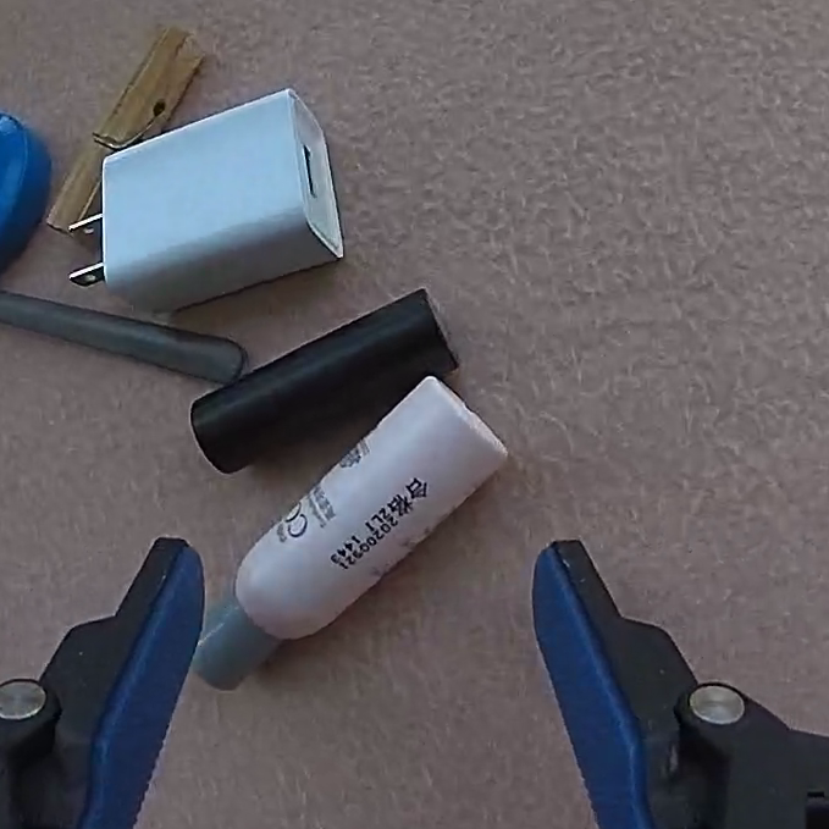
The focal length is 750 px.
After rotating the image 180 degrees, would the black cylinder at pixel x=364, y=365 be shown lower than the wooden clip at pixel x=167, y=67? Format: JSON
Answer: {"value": "no"}
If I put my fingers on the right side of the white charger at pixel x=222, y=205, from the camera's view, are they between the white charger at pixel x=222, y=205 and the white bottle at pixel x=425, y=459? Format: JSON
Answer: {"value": "yes"}
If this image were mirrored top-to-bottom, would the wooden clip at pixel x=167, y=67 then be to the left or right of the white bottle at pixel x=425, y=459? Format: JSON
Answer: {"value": "left"}
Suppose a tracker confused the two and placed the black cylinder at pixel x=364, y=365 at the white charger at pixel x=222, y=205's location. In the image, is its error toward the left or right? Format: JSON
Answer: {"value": "left"}
